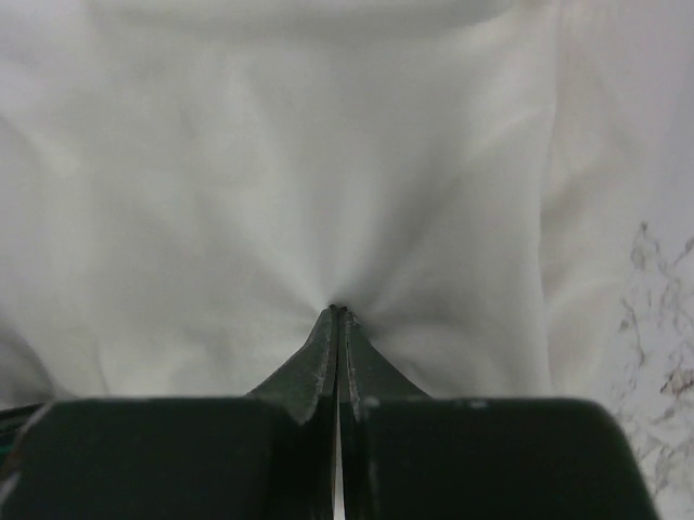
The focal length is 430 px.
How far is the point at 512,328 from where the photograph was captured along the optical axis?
0.140 meters

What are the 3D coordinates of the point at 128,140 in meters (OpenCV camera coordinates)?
(-0.081, -0.045, 0.158)

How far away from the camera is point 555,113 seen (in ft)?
0.428

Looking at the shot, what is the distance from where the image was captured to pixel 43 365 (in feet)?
0.586

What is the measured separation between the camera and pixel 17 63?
15.8 centimetres

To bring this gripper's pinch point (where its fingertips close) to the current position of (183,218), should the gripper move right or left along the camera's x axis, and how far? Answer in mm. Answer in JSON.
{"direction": "left", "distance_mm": 58}

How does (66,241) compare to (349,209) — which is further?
(66,241)

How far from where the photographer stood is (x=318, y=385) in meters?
0.084

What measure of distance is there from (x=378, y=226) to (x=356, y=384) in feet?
0.230

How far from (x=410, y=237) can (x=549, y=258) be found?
0.150ft

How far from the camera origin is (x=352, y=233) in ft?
0.477

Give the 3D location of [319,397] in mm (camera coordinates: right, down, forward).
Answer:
(-5, 25, 76)

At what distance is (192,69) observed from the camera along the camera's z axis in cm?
14.8

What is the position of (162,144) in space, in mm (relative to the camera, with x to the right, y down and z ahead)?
(-67, -43, 155)

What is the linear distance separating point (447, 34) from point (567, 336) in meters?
0.105

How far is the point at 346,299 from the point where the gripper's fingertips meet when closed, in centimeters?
0.8

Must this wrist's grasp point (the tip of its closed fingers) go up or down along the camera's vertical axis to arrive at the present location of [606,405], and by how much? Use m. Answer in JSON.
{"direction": "down", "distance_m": 0.028}

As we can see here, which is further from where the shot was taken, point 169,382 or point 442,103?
point 169,382

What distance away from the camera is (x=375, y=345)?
0.151 meters

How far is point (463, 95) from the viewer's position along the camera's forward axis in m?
0.133

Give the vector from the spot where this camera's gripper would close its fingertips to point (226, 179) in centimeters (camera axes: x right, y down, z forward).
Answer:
(-4.1, -5.0, 0.3)

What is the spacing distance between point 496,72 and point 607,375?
0.106 m

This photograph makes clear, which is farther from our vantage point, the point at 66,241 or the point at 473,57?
the point at 66,241

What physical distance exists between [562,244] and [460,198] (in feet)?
0.119
